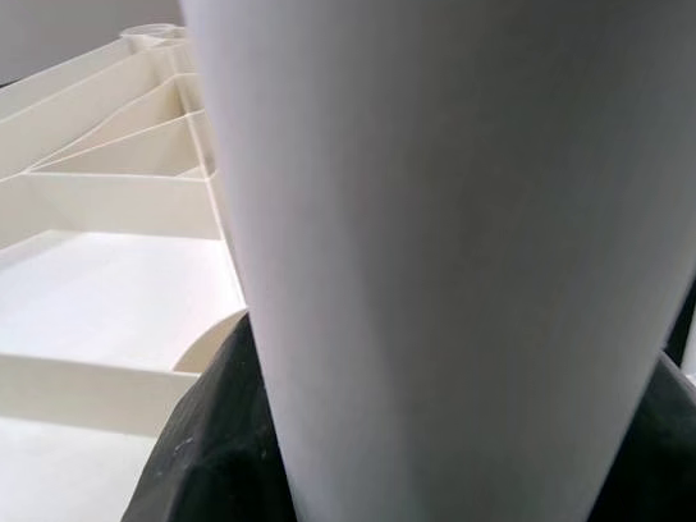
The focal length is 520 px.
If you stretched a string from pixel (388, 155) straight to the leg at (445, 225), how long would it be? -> roughly 0.009 meters
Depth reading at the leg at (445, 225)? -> roughly 0.048 meters
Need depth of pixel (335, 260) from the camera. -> roughly 0.053 meters
